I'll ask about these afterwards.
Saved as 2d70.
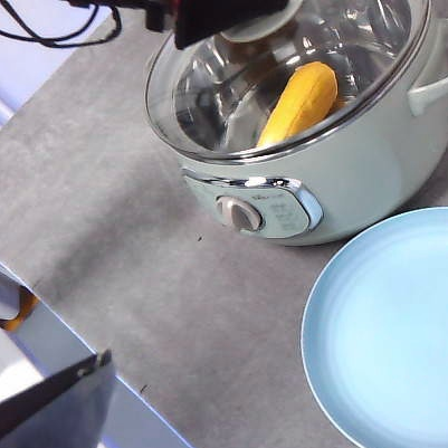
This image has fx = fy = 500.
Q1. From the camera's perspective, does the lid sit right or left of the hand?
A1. Right

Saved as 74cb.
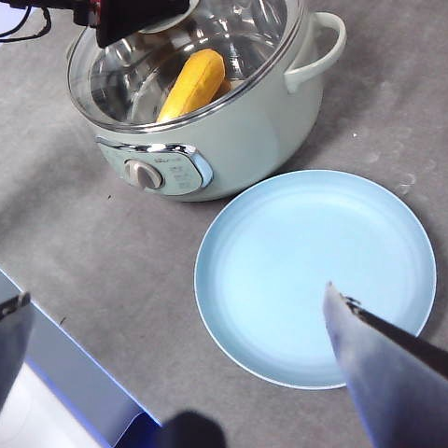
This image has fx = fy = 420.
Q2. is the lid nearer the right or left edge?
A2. Left

